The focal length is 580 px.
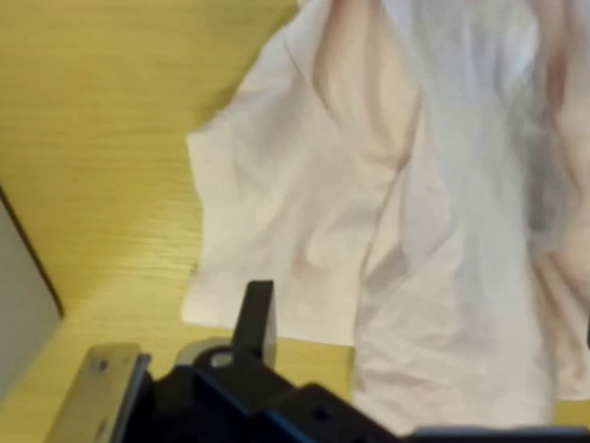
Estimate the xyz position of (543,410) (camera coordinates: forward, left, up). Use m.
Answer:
(0.258, -0.114, -0.087)

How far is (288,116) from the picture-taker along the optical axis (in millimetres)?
260

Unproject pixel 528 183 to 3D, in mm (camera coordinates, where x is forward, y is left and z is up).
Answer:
(230, -94, 15)

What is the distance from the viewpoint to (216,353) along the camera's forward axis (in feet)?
0.381

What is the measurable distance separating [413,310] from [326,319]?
52 millimetres

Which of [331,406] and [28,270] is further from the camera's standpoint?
[28,270]

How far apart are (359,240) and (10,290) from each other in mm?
180

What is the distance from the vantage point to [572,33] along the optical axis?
0.707 ft

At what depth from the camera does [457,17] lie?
22.2cm

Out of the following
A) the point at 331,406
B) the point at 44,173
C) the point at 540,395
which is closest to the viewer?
the point at 331,406

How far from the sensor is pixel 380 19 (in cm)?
23.8

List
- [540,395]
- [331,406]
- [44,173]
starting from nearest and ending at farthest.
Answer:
1. [331,406]
2. [540,395]
3. [44,173]

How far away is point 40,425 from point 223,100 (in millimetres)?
253

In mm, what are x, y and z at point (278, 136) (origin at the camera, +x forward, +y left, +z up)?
(264, 7, 38)

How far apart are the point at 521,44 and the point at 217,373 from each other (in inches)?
6.82

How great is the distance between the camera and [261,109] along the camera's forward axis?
0.260 metres

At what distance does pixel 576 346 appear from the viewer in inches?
10.32

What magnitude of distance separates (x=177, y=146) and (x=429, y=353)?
155mm

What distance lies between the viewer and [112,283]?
32.3 centimetres

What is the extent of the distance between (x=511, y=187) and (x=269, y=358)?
0.135 m

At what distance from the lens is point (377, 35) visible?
24.1cm

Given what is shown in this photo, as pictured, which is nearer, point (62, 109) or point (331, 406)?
point (331, 406)

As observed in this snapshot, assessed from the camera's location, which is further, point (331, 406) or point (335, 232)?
point (335, 232)
